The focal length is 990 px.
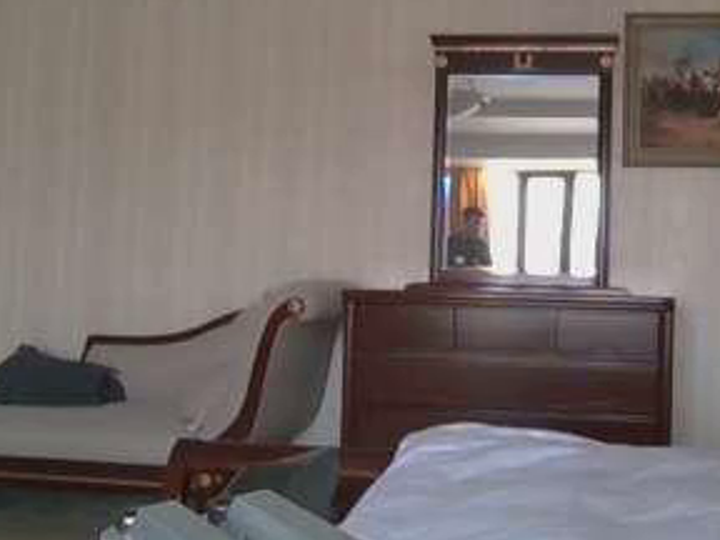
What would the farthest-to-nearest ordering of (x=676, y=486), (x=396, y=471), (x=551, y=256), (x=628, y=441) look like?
(x=551, y=256)
(x=628, y=441)
(x=396, y=471)
(x=676, y=486)

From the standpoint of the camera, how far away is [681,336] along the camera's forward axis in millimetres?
3515

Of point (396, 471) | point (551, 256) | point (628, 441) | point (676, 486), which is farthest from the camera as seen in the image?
point (551, 256)

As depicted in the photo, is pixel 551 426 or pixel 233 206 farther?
pixel 233 206

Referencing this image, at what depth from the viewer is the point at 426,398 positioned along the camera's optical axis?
331.8 cm

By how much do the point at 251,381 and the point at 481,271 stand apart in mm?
981

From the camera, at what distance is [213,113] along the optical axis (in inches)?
156.39

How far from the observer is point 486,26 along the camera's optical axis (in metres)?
3.71

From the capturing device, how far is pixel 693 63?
11.502ft

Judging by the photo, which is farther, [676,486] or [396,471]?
[396,471]

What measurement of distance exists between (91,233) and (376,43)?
1.36 metres

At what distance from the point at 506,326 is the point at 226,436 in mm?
961

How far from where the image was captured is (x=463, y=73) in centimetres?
368.9

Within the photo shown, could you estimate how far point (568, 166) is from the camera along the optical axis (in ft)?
11.79

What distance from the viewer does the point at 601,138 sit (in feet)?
11.69

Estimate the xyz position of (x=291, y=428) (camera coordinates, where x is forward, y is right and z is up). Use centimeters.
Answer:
(350.5, -22.7, -54.7)

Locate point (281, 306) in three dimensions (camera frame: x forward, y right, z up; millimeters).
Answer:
(3180, -238, -111)

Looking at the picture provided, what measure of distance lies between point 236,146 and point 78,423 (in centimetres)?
119.2

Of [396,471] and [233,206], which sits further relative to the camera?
[233,206]

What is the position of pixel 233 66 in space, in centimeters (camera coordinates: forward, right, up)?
(395.6, -48.4, 80.2)

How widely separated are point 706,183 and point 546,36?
31.96 inches

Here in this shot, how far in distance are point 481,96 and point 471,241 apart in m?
0.55

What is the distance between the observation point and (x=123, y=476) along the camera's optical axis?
3.33 metres
